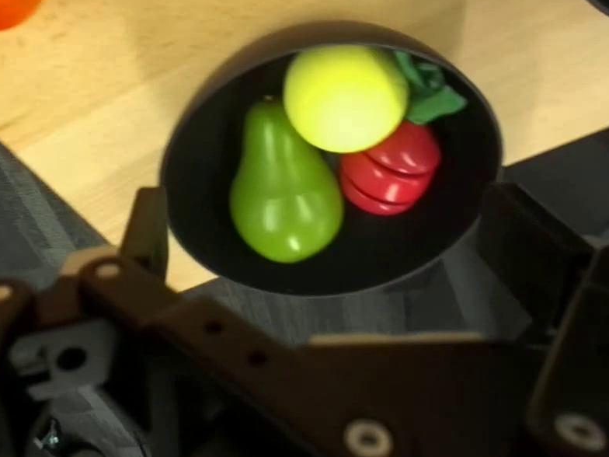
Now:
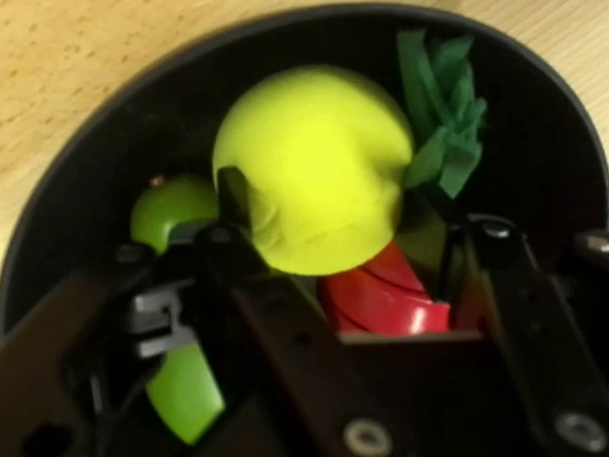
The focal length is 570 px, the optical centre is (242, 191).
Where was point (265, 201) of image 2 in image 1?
[309, 122]
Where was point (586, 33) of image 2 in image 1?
[552, 39]
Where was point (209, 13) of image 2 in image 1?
out of view
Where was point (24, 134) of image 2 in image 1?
[178, 52]
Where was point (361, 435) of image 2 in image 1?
on the gripper
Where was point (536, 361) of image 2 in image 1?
on the gripper
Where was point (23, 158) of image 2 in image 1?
[175, 65]
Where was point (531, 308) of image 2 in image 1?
on the gripper
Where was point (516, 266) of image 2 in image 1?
on the gripper
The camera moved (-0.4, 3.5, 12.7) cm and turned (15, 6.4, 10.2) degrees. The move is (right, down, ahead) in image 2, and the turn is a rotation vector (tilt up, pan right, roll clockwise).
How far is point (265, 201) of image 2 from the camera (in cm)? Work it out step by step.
In image 1: (309, 122)
Lens distortion: small
Without the rotation = (309, 122) rotated by (-15, -6.4, -10.2) degrees = (245, 266)
Parallax in y = 266 − 201 = 65 px
Pixels from centre = 266 − 191 = 75 px
Depth = (focal length × move down − pixels from centre × move ahead) ÷ parallax = (570 × 3.5 − 75 × 12.7) ÷ 65 = (1995 − 952.5) ÷ 65 = 1042.5 ÷ 65 = 16.0 cm
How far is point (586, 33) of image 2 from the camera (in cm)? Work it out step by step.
In image 1: (552, 39)
Lens distortion: small
Without the rotation = (552, 39) rotated by (-15, -6.4, -10.2) degrees = (447, 153)
Parallax in x = 447 − 586 = -139 px
Pixels from centre = 447 − 242 = 205 px
Depth = (focal length × move right − pixels from centre × move ahead) ÷ parallax = (570 × (-0.4) − 205 × 12.7) ÷ (-139) = (-228 − 2603.5) ÷ (-139) = -2831.5 ÷ (-139) = 20.4 cm
